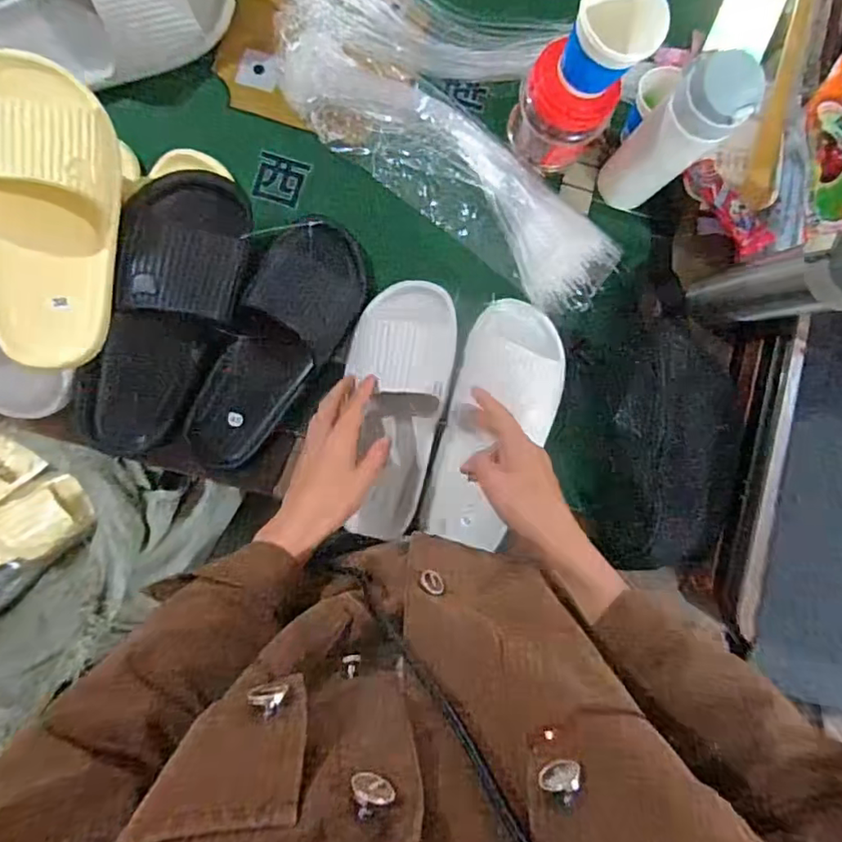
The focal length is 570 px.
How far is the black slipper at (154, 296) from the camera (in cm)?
53.9
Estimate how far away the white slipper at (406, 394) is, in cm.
58.2
